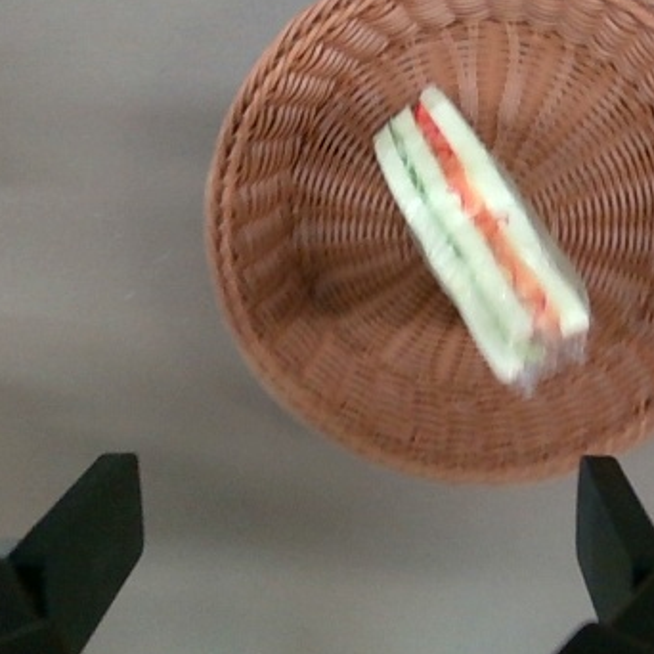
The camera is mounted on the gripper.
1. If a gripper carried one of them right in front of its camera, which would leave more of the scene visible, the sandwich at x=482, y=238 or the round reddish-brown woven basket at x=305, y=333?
the sandwich
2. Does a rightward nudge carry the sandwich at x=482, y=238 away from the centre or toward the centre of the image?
away from the centre
